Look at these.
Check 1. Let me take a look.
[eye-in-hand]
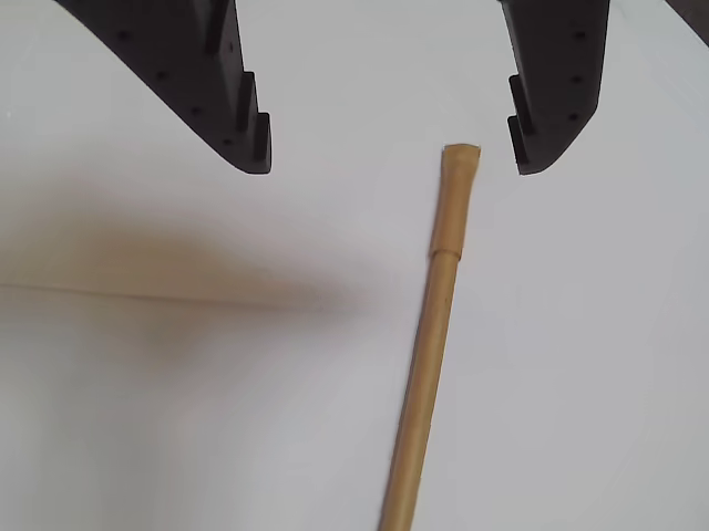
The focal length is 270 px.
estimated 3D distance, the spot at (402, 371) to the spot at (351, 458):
68 mm
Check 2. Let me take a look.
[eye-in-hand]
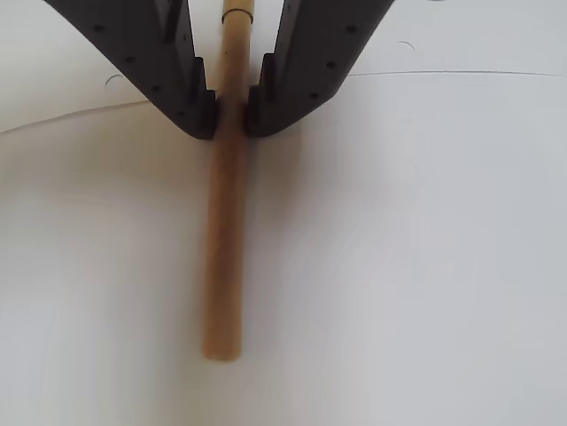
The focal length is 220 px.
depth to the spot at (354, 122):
101 mm
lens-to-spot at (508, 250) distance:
90 mm
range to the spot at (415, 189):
95 mm
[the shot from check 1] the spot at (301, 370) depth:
191 mm
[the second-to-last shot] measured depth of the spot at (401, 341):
201 mm
